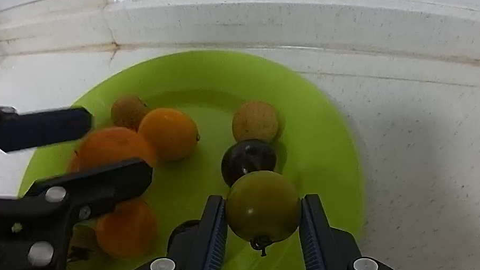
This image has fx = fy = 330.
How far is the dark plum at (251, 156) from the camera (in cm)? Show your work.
Actual span ≈ 2.9 cm
Endpoints: (221, 168), (274, 149)
Apparent span = √((274 - 221)² + (168 - 149)²) = 56 px
Depth = focal length · actual span / apparent span = 330 · 2.9 / 56 = 17.1 cm
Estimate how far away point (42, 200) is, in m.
0.083
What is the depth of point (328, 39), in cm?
25.2
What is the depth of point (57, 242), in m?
0.076
